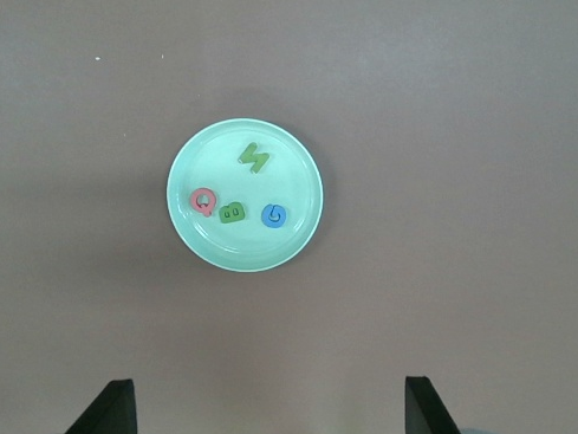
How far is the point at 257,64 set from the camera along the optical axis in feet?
1.87

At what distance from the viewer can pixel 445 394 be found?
66.5cm

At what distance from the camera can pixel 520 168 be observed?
58.8 centimetres

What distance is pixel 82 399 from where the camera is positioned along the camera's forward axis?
2.246 feet

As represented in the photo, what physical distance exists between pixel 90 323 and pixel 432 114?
550 millimetres

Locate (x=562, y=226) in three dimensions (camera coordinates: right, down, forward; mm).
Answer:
(368, 13, 603)

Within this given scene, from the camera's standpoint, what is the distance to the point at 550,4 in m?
0.54

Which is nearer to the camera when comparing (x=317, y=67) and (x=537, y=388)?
(x=317, y=67)

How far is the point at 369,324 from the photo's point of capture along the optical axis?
2.111 feet

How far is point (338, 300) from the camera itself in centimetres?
63.7

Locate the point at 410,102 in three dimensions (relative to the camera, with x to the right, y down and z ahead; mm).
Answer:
(154, -145, 574)

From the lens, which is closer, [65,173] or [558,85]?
[558,85]

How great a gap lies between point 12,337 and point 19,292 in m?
0.07

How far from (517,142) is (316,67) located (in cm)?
27.5

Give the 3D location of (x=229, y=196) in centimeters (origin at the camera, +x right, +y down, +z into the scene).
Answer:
(-7.8, -2.6, 60.6)

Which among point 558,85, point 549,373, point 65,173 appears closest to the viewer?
point 558,85

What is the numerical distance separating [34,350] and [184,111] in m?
0.41

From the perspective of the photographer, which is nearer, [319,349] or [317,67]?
[317,67]

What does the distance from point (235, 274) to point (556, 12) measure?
20.61 inches

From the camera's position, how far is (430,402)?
126mm

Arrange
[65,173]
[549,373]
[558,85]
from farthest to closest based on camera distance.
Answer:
[549,373] → [65,173] → [558,85]

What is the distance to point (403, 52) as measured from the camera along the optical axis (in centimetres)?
56.1

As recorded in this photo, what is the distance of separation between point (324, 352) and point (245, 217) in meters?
0.23
